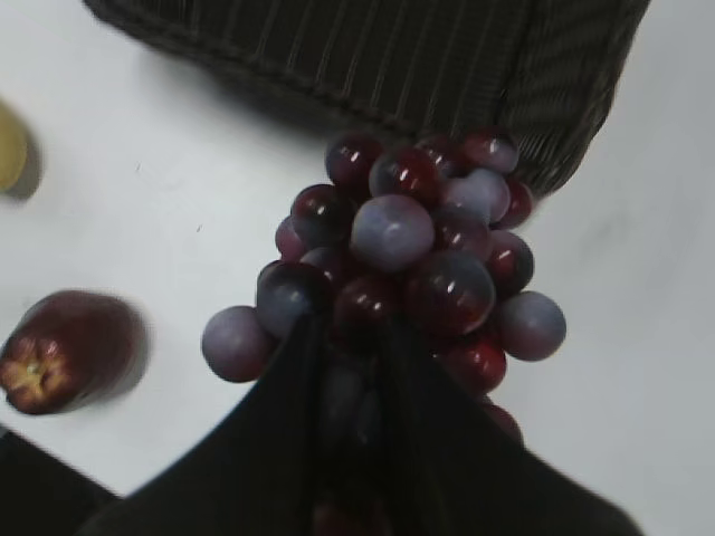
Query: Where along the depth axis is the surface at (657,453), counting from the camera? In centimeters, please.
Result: 41.9 cm
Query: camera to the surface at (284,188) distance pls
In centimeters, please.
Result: 42.6 cm
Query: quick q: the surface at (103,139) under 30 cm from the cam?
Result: no
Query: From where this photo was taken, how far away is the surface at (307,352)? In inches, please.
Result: 3.9 in
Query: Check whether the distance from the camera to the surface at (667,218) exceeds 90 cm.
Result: no
